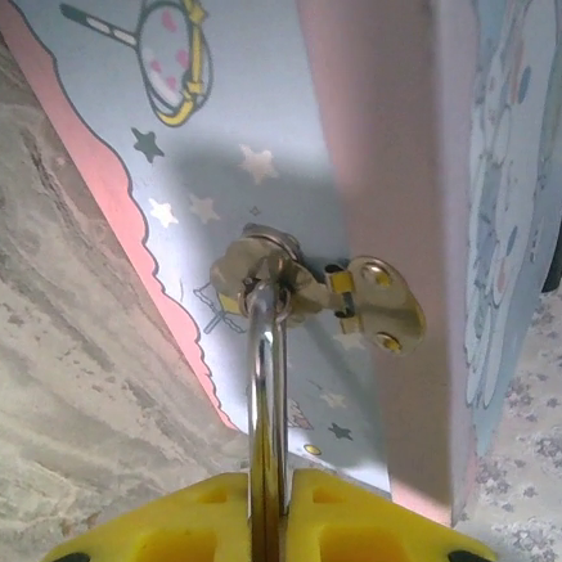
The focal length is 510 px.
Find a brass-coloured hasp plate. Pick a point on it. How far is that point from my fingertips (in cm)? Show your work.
Where the fingertips would meet: pixel (264, 499), depth ≈ 9.3 cm
Brass-coloured hasp plate: pixel (372, 301), depth ≈ 7.9 cm
Forward = object depth - fingertip depth = 7.9 - 9.3 = -1.4 cm
Right of the fingertips ≈ 1.7 cm
Down from the fingertips ≈ -3.6 cm
Distance = √(forward² + right² + down²) = √((-1.4)² + 1.7² + (-3.6)²) = 4.2 cm
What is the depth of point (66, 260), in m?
0.105
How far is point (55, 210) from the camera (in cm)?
10.0
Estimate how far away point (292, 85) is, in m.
0.059
